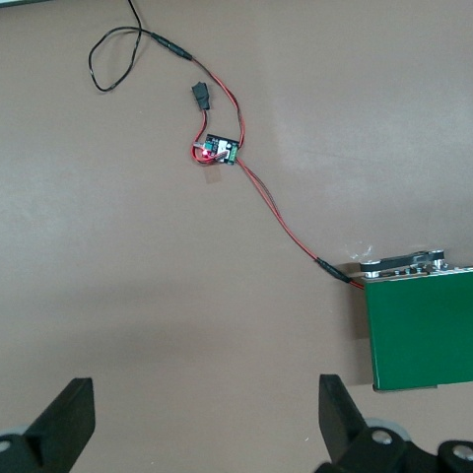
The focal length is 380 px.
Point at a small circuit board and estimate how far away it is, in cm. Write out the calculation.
Pixel: (220, 147)
Endpoints: (204, 145), (236, 153)
Size in pixels = sqrt((236 - 204)^2 + (153 - 145)^2) = 33 px
True size: about 4.8 cm
Distance = focal length * true size / size in pixels = 380 * 4.8 / 33 = 55.3 cm
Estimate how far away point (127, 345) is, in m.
0.599
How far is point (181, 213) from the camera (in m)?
0.581
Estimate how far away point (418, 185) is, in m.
0.561
